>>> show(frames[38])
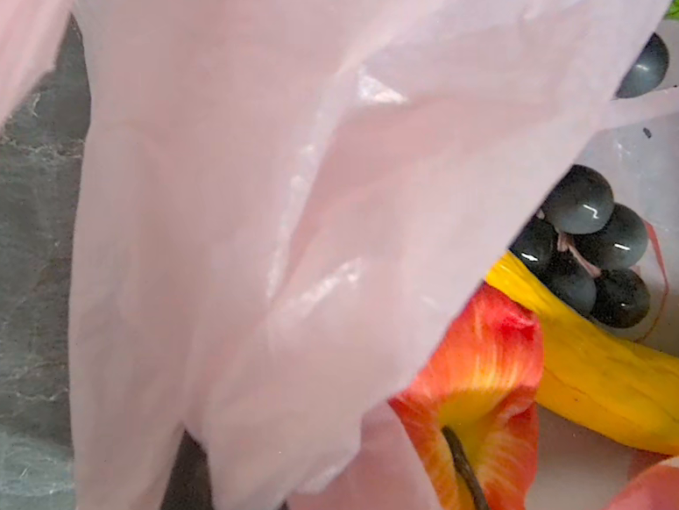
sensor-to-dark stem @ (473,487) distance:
0.164 m
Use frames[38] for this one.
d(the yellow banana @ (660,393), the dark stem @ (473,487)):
0.072 m
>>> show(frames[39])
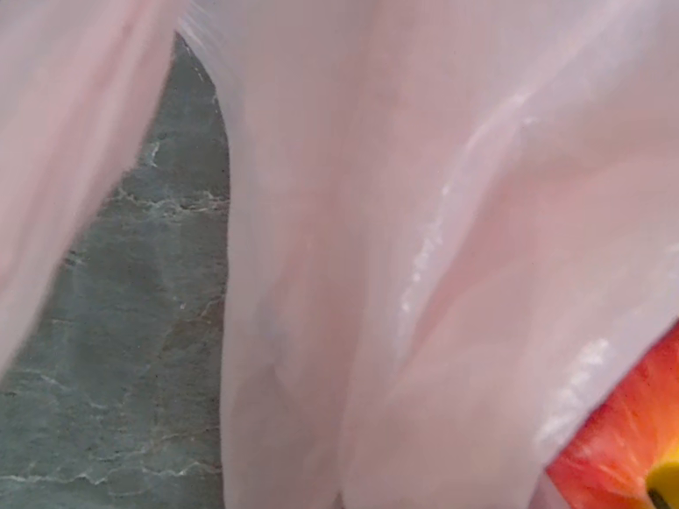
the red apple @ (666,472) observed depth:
0.103 m
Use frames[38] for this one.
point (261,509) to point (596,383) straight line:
0.142 m
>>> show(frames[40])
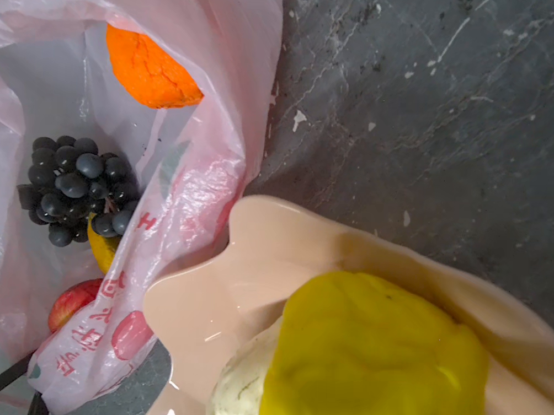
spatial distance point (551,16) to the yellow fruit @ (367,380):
0.134 m
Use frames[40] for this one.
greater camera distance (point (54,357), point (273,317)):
point (54,357)
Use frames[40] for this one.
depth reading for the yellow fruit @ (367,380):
0.103 m
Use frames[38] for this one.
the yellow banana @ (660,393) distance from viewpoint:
0.202 m
